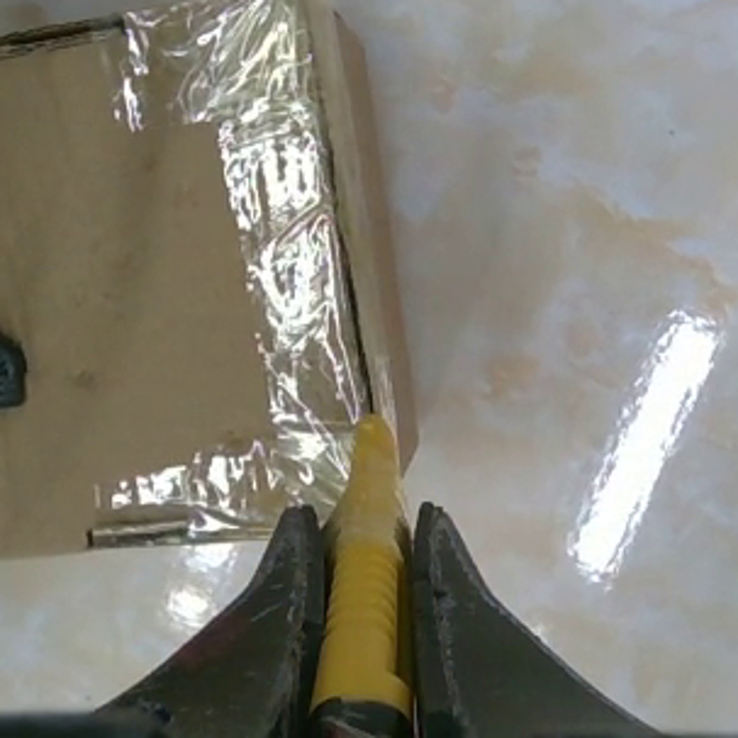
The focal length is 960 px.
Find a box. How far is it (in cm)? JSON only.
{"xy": [142, 191], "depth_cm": 19.5}
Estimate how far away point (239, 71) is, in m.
0.188
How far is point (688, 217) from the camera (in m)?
0.256
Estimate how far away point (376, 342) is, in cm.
19.9
